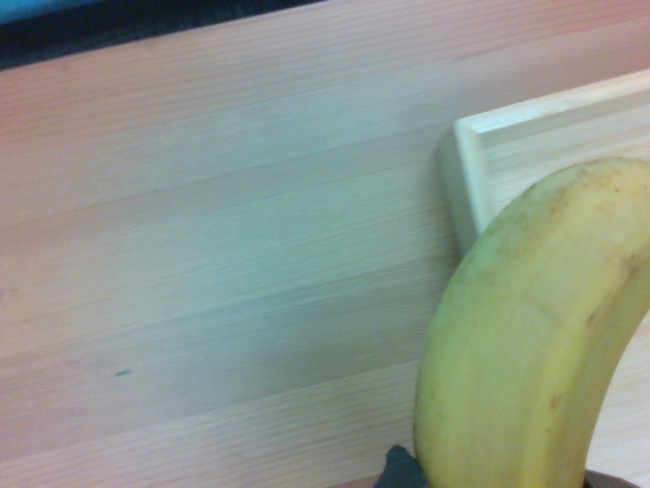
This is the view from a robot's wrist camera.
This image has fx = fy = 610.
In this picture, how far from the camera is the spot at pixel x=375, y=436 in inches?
9.9 in
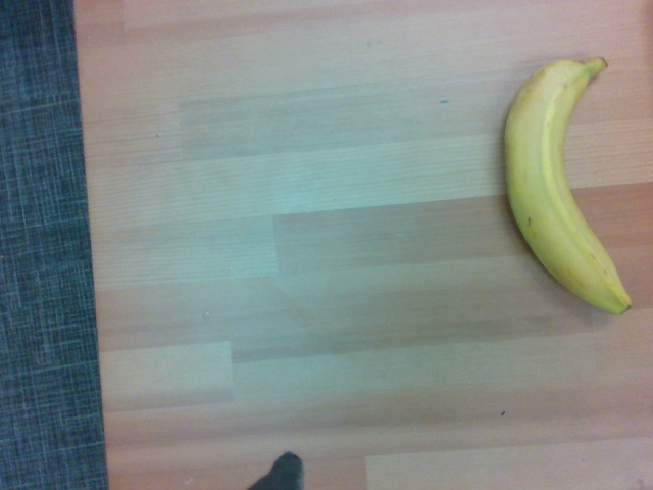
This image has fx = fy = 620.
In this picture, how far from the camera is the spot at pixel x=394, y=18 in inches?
17.1 in
